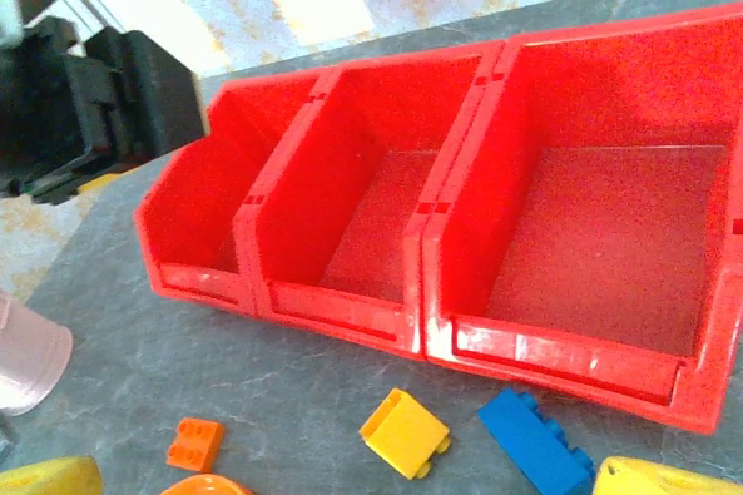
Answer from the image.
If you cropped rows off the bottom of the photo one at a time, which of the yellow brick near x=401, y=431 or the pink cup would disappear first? the yellow brick
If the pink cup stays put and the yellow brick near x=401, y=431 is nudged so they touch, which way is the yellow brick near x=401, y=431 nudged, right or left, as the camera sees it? left
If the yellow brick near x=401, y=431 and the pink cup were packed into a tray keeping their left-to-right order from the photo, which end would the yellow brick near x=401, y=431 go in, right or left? right
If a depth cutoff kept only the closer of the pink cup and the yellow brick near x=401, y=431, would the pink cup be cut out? yes
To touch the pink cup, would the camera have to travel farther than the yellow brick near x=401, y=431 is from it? yes
